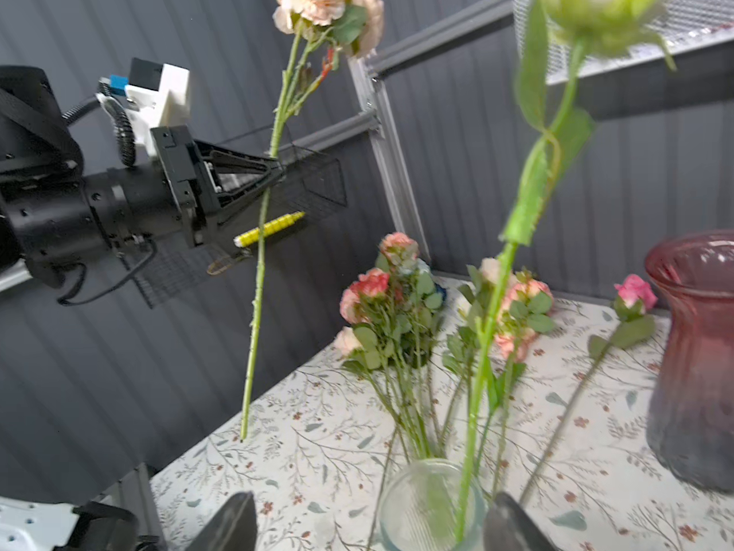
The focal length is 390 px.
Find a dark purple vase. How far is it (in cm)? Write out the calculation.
Position in the image: (721, 275)
Opposite edges: (694, 484), (733, 231)
Span in pixels = sqrt((733 - 694)^2 + (484 - 231)^2) = 256 px
True span: about 22.0 cm
Depth = focal length * true span / span in pixels = 390 * 22.0 / 256 = 33.5 cm
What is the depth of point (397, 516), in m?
0.246
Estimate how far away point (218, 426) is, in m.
0.789
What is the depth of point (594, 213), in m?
0.633
